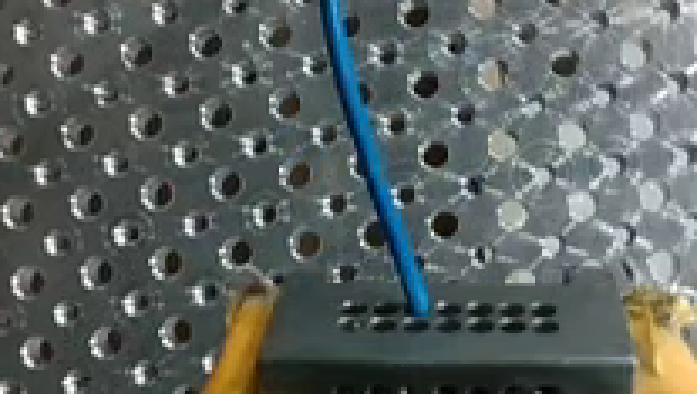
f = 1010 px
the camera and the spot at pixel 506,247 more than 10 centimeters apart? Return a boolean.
true
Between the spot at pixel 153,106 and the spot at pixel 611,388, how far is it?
It's about 21.8 centimeters.
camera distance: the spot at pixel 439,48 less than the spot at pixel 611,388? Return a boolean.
false
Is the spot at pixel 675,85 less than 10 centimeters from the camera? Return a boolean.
false
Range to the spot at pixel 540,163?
Maybe 28.8 centimeters.
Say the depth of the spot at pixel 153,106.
The depth is 30.4 centimeters.
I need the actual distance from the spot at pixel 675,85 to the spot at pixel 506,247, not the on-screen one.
6.7 centimeters or so.
